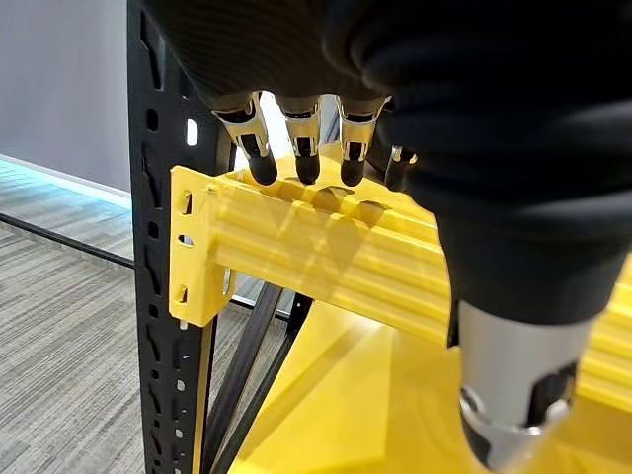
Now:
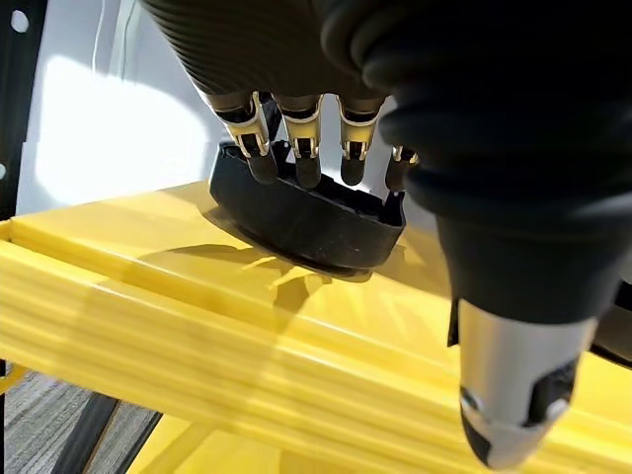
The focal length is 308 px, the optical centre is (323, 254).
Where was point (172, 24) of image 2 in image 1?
on the gripper
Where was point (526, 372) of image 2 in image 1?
on the gripper
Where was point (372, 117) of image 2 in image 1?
on the gripper
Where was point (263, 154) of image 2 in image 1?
on the gripper
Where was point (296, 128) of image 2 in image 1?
on the gripper
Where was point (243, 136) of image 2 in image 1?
on the gripper
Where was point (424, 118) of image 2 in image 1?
on the gripper
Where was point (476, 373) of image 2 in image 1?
on the gripper
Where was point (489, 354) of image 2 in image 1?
on the gripper
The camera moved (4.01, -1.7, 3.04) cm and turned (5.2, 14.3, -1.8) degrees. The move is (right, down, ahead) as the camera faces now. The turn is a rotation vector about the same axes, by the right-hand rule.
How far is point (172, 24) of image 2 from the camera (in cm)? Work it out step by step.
Match in image 1: it moves with the camera, so can't triangulate
Depth ≈ 7.0 cm
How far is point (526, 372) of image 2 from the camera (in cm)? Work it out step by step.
Match in image 1: it moves with the camera, so can't triangulate
Depth ≈ 6.1 cm
